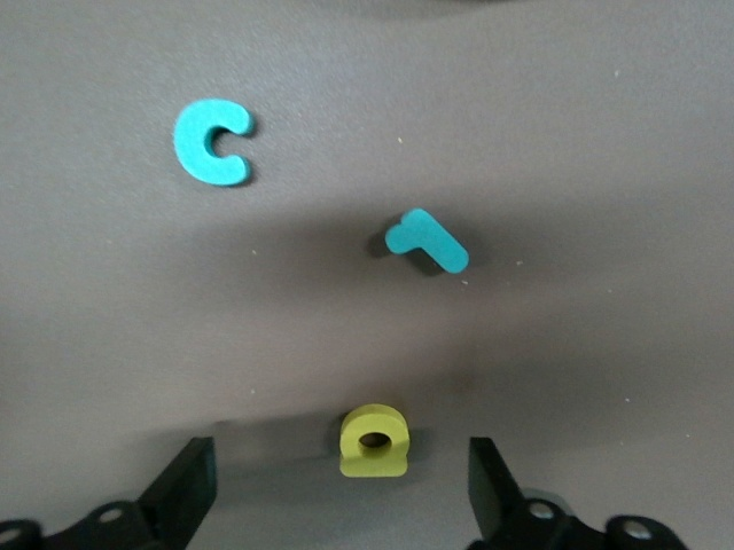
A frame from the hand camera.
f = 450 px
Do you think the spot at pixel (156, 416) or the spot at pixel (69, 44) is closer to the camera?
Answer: the spot at pixel (69, 44)
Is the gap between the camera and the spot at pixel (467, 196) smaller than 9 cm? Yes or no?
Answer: no
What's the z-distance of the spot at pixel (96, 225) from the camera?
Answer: around 14.0 cm
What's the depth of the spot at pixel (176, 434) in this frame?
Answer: around 15.5 cm
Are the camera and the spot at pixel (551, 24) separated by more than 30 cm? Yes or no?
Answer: no
